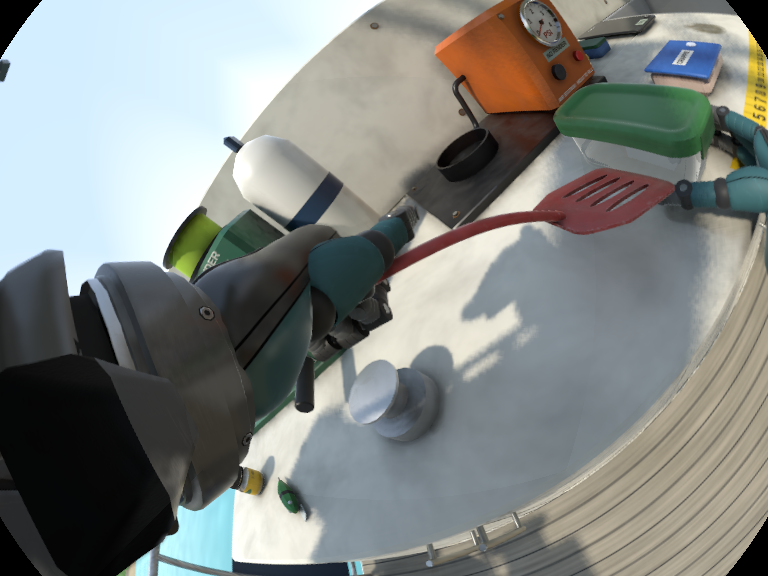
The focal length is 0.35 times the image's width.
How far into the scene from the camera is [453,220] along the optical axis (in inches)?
13.56

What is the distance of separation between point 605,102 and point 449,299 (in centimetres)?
28.0

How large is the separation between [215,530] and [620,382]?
23.851ft

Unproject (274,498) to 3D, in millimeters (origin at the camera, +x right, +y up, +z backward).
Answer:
(-168, -322, -300)

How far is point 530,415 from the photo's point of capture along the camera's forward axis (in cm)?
15.6

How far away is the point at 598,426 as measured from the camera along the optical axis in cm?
11.4

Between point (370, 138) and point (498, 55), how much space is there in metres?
0.302

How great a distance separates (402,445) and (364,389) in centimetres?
6.9

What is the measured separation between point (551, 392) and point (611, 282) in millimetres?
96

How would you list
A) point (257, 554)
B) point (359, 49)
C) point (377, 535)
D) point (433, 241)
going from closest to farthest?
point (433, 241) < point (377, 535) < point (257, 554) < point (359, 49)

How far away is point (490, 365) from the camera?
8.13 inches

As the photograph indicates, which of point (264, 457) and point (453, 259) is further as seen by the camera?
point (264, 457)

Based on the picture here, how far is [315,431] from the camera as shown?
33.0 centimetres

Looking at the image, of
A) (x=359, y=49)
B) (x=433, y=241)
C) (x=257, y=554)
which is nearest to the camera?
(x=433, y=241)

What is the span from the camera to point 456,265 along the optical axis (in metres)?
0.314

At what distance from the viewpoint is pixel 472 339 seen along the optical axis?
23.7cm

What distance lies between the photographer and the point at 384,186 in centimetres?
55.0

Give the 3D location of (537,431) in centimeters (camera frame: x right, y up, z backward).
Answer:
(10.5, -9.8, -14.5)

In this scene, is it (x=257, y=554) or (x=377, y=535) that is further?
(x=257, y=554)

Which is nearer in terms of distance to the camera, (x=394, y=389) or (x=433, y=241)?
(x=433, y=241)

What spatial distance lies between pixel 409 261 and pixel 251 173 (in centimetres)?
30.1

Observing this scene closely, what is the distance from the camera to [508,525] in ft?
2.093

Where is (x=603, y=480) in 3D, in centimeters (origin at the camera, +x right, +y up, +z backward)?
(72.1, -63.3, -50.9)
